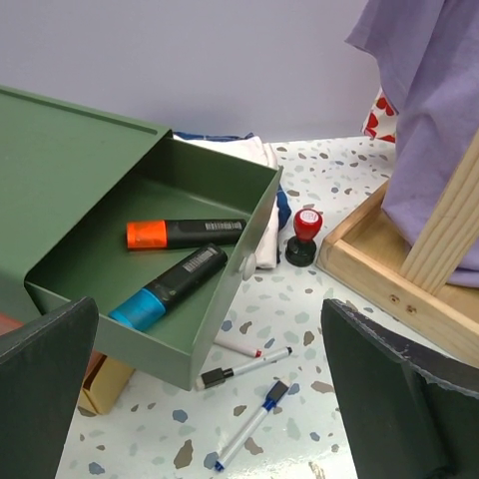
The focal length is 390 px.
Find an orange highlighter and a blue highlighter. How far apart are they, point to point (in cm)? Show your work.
Orange highlighter: pixel (185, 235), depth ≈ 33.2 cm
Blue highlighter: pixel (169, 287), depth ≈ 29.1 cm
Offset across the image ≈ 4.1 cm
Depth offset = 33.2 − 29.1 = 4.1 cm
Straight-line distance = √(offset across the image² + depth offset²) = √(4.1² + 4.1²) = 5.8 cm
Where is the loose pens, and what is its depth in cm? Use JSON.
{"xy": [243, 368], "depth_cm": 41.7}
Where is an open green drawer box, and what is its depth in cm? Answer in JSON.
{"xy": [5, 180], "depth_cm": 28.6}
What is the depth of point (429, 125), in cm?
43.8
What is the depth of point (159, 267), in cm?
32.1
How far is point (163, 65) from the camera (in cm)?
63.0
